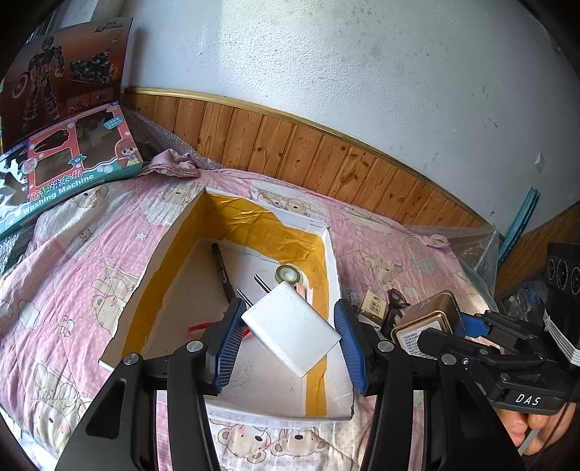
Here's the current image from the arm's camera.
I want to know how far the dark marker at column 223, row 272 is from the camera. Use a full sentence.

The range from the camera to the dark marker at column 223, row 272 is 14.5 inches.

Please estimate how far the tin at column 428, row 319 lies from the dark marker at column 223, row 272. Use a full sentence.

The segment joining the tin at column 428, row 319 and the dark marker at column 223, row 272 has a length of 12.6 inches.

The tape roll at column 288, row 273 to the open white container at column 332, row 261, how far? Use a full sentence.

The 3D distance between the tape roll at column 288, row 273 and the open white container at column 332, row 261 comes to 5.1 inches.

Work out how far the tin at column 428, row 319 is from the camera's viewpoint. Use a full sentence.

The image puts the tin at column 428, row 319 at a depth of 4.8 inches.

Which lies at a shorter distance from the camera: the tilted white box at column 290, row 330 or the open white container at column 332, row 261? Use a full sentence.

Between the tilted white box at column 290, row 330 and the open white container at column 332, row 261, the one more in the foreground is the tilted white box.

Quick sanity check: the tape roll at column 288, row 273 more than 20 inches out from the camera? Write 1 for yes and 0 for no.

0

